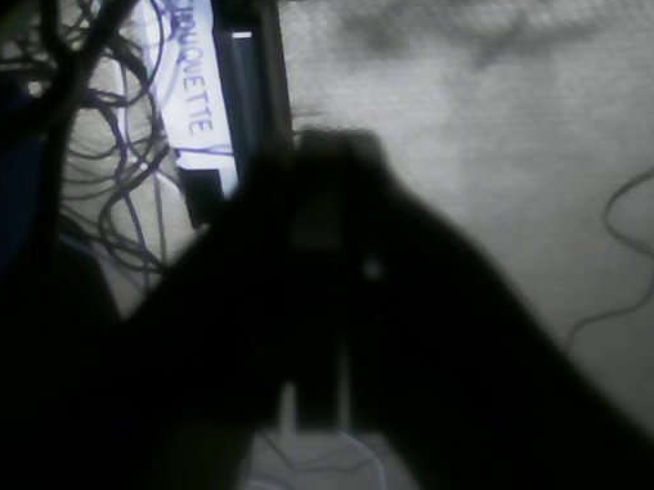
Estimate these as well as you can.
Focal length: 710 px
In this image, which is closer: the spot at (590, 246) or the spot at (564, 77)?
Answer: spot at (564, 77)
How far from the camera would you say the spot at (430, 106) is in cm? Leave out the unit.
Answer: 55.1
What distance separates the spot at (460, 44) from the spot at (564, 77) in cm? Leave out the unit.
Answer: 8.5
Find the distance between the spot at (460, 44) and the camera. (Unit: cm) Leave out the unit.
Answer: 52.3
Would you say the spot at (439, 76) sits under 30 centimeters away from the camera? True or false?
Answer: false
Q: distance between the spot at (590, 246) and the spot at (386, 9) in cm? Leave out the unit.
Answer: 27.5
